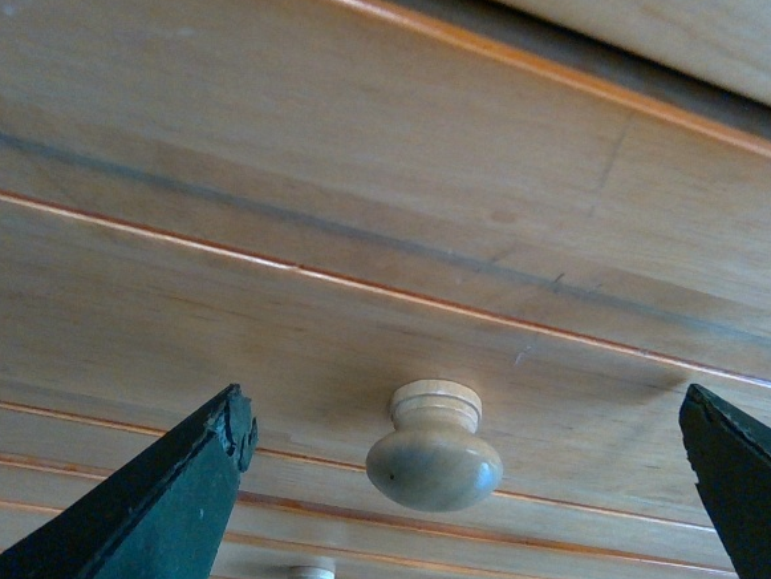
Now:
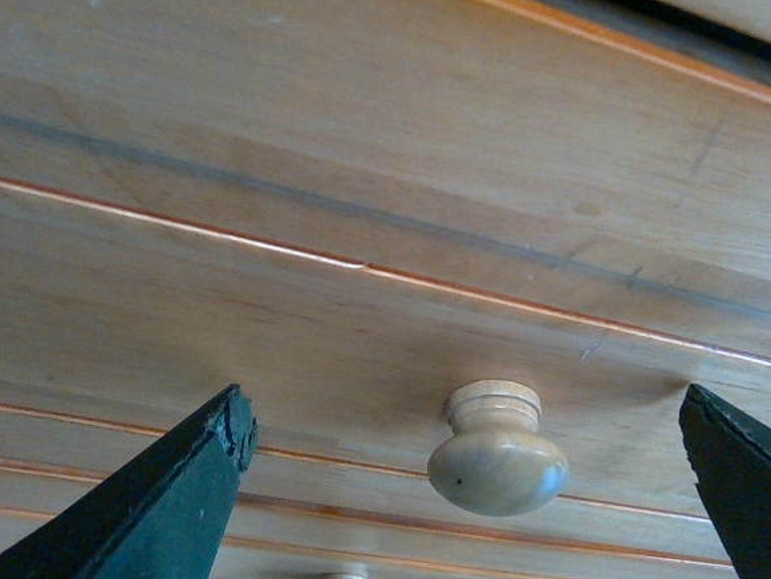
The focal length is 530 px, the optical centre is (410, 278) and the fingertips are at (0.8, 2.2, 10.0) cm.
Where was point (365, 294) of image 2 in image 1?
[299, 294]
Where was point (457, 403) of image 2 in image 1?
[398, 402]
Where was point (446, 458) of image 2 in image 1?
[380, 455]
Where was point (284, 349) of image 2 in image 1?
[228, 346]
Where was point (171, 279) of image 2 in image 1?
[113, 276]
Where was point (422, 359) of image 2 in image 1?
[362, 358]
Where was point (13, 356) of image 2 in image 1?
out of view
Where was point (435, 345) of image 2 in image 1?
[373, 345]
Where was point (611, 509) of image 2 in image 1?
[563, 507]
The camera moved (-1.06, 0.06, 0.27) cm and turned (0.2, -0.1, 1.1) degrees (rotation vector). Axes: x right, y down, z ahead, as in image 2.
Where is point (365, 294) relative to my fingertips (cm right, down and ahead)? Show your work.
Same point in image 1: (299, 294)
Lens distortion: small
Without the rotation = (299, 294) rotated by (-0.2, 0.1, -1.1) degrees = (300, 298)
Parallax in x = 300 − 365 = -65 px
Pixels from centre = 300 − 410 = -110 px
Depth = (focal length × move right − pixels from centre × move ahead) / parallax = (530 × (-1.06) − (-110) × 0.27) / (-65) = (-561.8 − (-29.7)) / (-65) = -532.1 / (-65) = 8.2 cm
Right of the camera = (x − centre x) × depth / focal length = (365 − 410) × 8.2 / 530 = -0.7 cm
Down from the camera = (y − centre y) × depth / focal length = (294 − 278) × 8.2 / 530 = 0.2 cm
Offset = (right, down, depth) − fingertips = (-0.7, 0.2, 8.2) − (0.8, 2.2, 10.0) = (-1.5, -2.0, -1.8) cm
Between the fingers? no
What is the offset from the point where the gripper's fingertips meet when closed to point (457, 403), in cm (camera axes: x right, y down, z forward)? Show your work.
Same point in image 1: (398, 402)
Lens distortion: small
Without the rotation = (398, 402) rotated by (-0.2, 0.1, -1.1) degrees = (401, 404)
Parallax in x = 401 − 457 = -56 px
Pixels from centre = 401 − 410 = -9 px
Depth = (focal length × move right − pixels from centre × move ahead) / parallax = (530 × (-1.06) − (-9) × 0.27) / (-56) = (-561.8 − (-2.43)) / (-56) = -559.37 / (-56) = 10.0 cm
Right of the camera = (x − centre x) × depth / focal length = (457 − 410) × 10.0 / 530 = 0.9 cm
Down from the camera = (y − centre y) × depth / focal length = (403 − 278) × 10.0 / 530 = 2.4 cm
Offset = (right, down, depth) − fingertips = (0.9, 2.4, 10.0) − (0.8, 2.2, 10.0) = (0.1, 0.2, 0.0) cm
Between the fingers? yes
